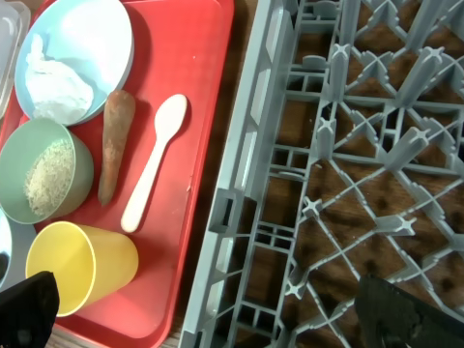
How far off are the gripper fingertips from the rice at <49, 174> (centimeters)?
34 centimetres
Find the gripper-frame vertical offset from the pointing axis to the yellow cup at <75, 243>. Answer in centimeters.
down 11 centimetres
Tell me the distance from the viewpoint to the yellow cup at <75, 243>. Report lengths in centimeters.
30 centimetres
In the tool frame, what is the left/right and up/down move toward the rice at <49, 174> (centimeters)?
left 19 centimetres, down 8 centimetres
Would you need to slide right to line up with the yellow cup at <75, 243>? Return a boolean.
false
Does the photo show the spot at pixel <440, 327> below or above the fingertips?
below
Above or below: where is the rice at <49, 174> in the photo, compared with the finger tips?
above
